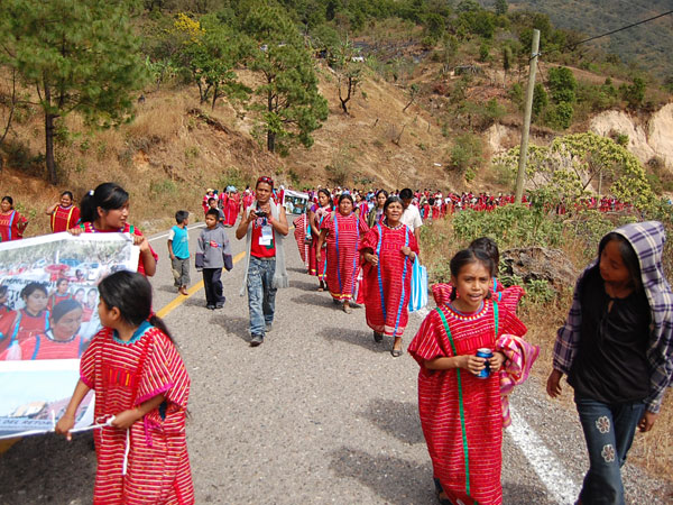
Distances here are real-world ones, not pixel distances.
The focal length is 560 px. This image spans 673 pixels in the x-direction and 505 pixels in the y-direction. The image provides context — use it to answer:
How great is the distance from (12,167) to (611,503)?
2305 centimetres

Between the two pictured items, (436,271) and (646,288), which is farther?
(436,271)

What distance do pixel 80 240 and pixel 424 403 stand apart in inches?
93.2

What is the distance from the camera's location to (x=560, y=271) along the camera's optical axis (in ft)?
26.9

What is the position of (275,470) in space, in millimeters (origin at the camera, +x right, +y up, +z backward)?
(-380, -1355, -3486)

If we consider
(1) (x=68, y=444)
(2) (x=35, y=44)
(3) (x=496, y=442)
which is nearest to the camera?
(3) (x=496, y=442)

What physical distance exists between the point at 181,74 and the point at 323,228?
122 feet

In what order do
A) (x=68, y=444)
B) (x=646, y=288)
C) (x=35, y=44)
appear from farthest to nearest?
(x=35, y=44)
(x=68, y=444)
(x=646, y=288)

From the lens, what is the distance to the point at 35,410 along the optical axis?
291 centimetres

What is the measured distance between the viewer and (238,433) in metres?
3.95

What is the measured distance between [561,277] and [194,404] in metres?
5.63

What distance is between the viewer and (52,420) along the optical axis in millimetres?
2783

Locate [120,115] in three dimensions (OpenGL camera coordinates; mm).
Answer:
(-8403, 5347, -21844)

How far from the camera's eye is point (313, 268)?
10773mm

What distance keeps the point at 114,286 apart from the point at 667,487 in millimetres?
3461

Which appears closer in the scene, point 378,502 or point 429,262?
point 378,502

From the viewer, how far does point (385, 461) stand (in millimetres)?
3695

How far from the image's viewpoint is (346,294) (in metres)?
8.12

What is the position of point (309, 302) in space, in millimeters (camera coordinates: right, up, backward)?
(-423, -768, -8633)

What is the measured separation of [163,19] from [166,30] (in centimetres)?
902

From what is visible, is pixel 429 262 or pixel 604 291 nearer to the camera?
pixel 604 291

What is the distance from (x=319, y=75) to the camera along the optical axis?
59688 millimetres

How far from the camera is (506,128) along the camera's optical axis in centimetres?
6556
